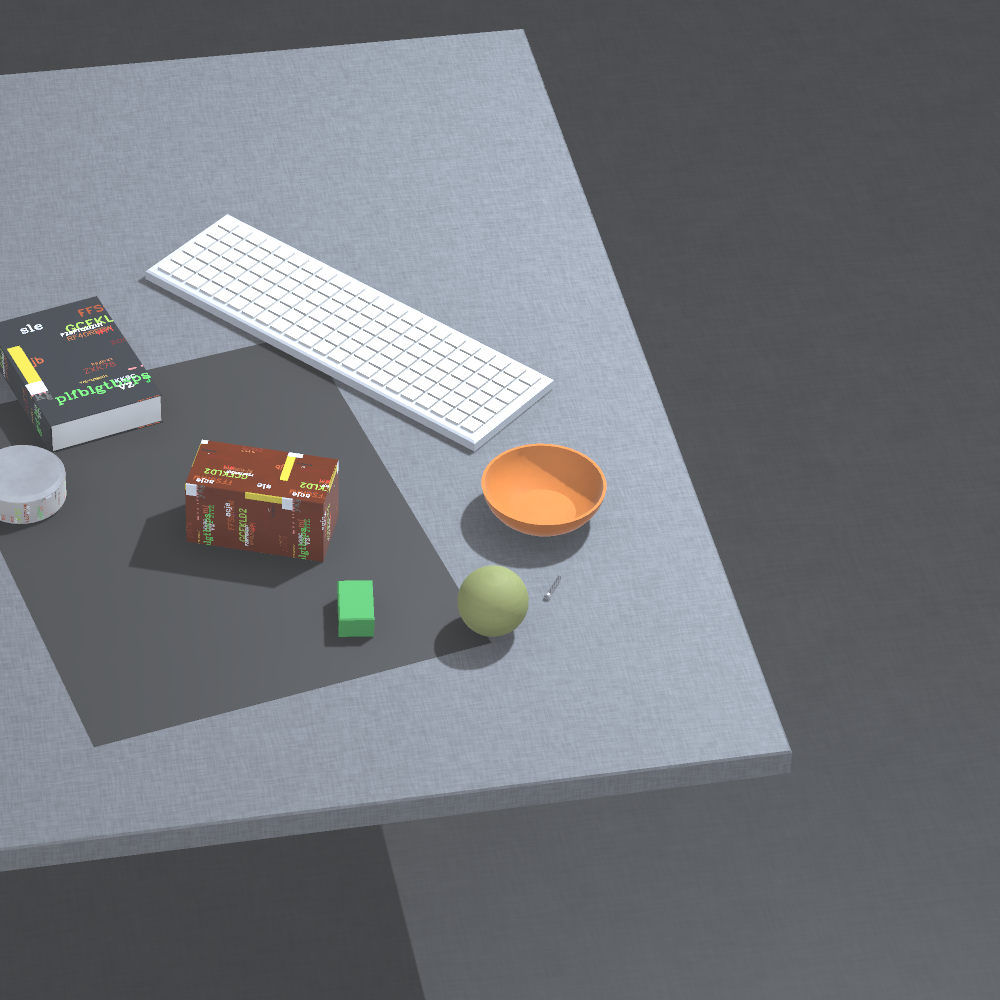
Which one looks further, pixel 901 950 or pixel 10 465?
pixel 901 950

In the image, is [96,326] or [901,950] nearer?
[96,326]

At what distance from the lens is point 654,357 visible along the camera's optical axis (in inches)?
197.54

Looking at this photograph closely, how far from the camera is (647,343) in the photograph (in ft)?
16.534

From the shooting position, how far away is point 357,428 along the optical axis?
380.2cm

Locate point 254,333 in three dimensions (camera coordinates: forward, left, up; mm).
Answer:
(3903, 251, 170)

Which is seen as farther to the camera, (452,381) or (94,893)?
(94,893)

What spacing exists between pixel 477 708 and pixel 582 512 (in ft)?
0.939

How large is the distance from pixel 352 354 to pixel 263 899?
0.722 metres

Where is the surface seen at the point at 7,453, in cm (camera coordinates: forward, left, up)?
(370.1, 47.8, 4.5)

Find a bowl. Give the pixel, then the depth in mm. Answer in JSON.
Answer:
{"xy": [543, 489], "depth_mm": 3735}

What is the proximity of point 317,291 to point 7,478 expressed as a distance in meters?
0.440

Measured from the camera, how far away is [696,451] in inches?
191.94

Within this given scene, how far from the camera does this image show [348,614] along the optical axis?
11.681 feet

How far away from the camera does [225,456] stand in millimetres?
3648

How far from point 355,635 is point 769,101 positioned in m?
2.091

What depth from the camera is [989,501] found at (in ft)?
15.813

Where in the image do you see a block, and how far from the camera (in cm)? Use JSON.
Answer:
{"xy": [355, 608], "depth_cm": 356.7}

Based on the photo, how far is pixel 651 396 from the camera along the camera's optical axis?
3856 millimetres
